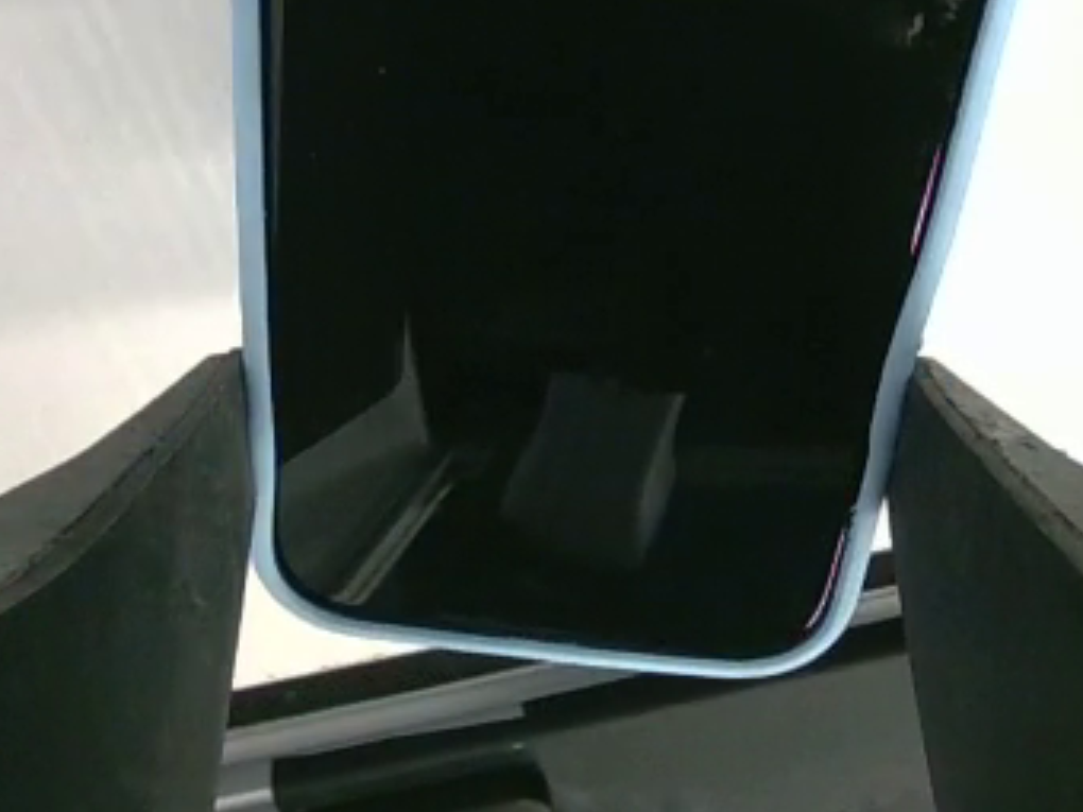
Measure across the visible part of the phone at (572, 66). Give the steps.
Real size ≈ 7.1 cm
Opposite edges: (237, 66), (992, 66)
Size in the image = 992 - 237 = 755 px
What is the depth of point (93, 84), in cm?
19.8
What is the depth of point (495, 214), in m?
0.125
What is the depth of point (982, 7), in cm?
11.5
